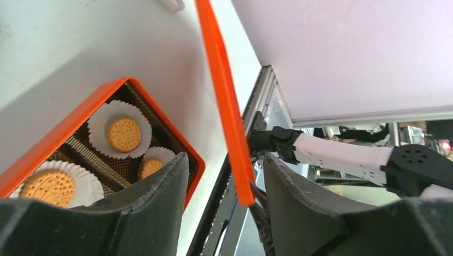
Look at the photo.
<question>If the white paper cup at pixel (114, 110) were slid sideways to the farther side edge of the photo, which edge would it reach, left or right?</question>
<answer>right</answer>
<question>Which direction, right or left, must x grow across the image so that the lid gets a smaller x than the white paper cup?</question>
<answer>left</answer>
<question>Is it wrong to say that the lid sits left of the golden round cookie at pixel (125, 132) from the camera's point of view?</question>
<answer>yes</answer>
